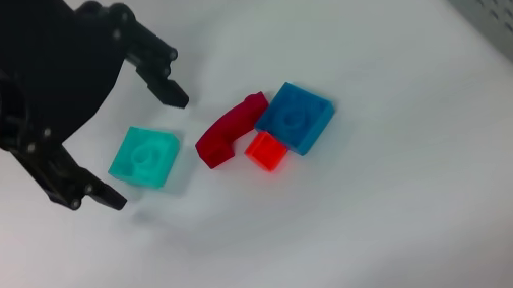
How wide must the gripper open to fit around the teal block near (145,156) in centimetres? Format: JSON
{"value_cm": 3.4}
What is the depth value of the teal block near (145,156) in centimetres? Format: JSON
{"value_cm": 35.6}
